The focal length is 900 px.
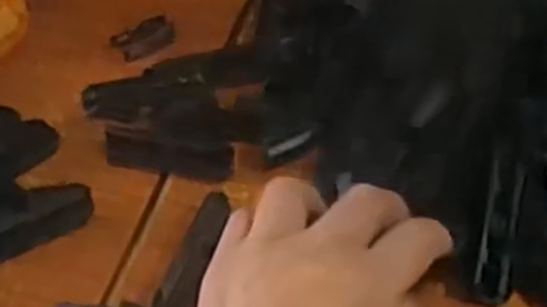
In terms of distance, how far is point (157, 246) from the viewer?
0.460 metres

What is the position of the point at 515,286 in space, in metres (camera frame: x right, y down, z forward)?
(0.113, 0.062, 0.447)

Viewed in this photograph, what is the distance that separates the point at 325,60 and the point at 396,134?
66 millimetres

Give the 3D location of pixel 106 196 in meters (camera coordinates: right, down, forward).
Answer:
(-0.092, 0.024, 0.491)

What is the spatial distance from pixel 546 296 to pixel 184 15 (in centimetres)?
28.6

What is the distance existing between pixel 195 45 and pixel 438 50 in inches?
5.99

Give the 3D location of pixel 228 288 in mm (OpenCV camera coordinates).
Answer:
(-19, 56, 378)

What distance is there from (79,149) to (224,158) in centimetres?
8.7

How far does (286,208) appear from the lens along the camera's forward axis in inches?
15.83

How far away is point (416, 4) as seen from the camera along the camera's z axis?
0.529m

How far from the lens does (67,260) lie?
460mm

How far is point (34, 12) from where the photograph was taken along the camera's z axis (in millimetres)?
604

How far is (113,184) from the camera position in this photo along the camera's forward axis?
0.497 meters

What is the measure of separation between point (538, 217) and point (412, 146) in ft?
0.225

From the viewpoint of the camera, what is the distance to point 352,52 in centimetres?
52.0

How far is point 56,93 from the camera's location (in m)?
0.543

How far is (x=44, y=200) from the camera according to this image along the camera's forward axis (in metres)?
0.467

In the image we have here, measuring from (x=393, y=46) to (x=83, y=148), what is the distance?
0.607 feet
